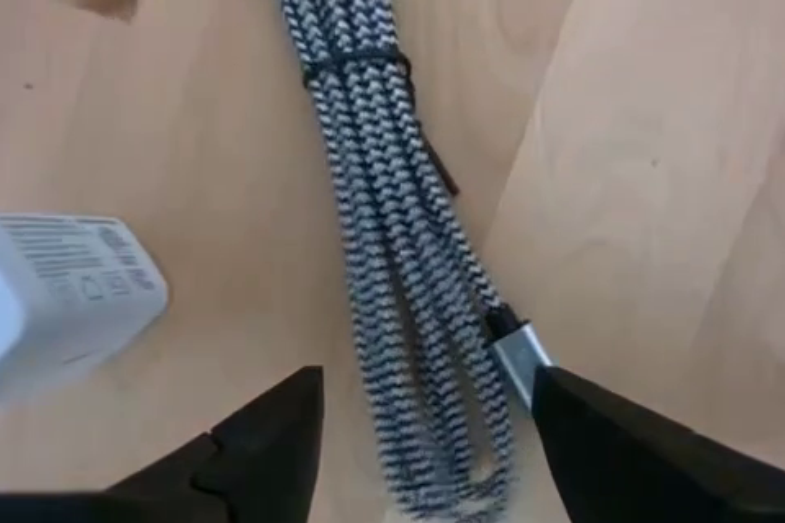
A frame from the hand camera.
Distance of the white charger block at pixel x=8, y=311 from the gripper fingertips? The fingertips are 3.0 inches from the white charger block at pixel x=8, y=311.
